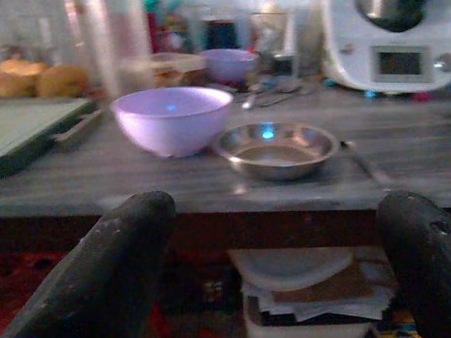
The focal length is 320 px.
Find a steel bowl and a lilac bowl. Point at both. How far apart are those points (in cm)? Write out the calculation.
Steel bowl: at (267, 151), depth ≈ 39.2 cm
Lilac bowl: at (170, 121), depth ≈ 33.1 cm
Offset across the image ≈ 10.4 cm
Depth offset = 39.2 − 33.1 = 6.1 cm
Total distance = √(offset across the image² + depth offset²) = √(10.4² + 6.1²) = 12.1 cm
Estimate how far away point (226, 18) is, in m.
0.795
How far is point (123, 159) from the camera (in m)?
0.393
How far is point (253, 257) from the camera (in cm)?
81.6
